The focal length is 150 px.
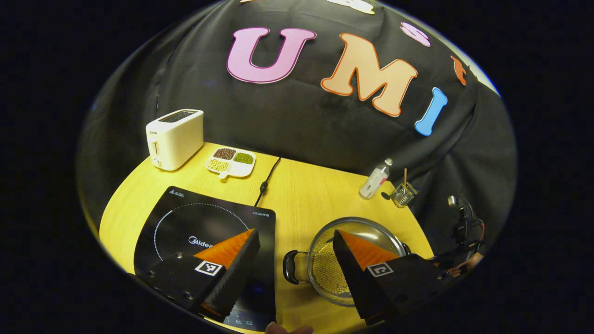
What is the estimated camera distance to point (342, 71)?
351 millimetres

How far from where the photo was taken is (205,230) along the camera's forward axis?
20.9 centimetres

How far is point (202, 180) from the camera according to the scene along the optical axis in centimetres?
36.7

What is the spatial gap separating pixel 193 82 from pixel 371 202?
0.854 metres

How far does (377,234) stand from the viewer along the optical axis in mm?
290

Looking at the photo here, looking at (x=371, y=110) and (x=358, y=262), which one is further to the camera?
(x=371, y=110)

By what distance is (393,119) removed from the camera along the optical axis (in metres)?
0.460

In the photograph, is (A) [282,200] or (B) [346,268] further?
(A) [282,200]

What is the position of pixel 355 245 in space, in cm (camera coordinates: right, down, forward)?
(5.3, 7.8, 11.1)

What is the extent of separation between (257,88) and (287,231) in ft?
1.587

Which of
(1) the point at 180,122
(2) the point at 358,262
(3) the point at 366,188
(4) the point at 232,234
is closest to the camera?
(2) the point at 358,262

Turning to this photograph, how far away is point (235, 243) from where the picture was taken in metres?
0.110

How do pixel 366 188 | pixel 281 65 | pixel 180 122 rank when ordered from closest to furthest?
pixel 180 122 → pixel 281 65 → pixel 366 188

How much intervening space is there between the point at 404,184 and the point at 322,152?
388 mm

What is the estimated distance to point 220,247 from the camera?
0.324ft

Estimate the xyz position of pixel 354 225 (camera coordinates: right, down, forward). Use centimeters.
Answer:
(13.1, 14.5, 30.2)

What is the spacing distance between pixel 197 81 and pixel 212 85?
80 mm

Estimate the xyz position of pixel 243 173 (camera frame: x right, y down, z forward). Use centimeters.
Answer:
(-16.6, 1.4, 43.4)

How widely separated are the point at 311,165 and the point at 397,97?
18.45 inches

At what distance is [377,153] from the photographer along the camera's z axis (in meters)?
0.580

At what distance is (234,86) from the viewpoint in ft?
1.299

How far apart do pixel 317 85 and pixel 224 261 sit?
0.509 meters

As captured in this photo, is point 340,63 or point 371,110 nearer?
point 340,63
